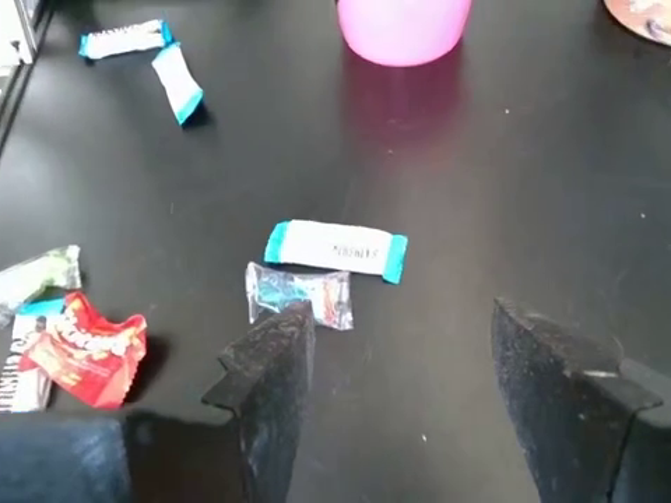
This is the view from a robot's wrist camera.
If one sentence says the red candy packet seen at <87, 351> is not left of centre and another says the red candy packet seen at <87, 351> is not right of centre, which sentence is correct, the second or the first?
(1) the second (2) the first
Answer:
1
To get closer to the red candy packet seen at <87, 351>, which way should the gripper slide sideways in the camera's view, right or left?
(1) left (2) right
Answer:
1
